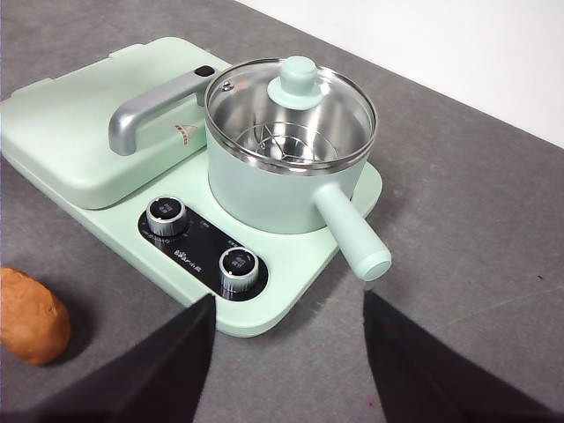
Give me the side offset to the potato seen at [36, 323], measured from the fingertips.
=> 192 millimeters left
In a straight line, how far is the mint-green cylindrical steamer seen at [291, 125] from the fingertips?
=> about 256 millimeters
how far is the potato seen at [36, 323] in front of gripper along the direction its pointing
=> about 147 millimeters
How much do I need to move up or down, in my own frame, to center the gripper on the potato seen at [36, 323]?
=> 117 millimeters down
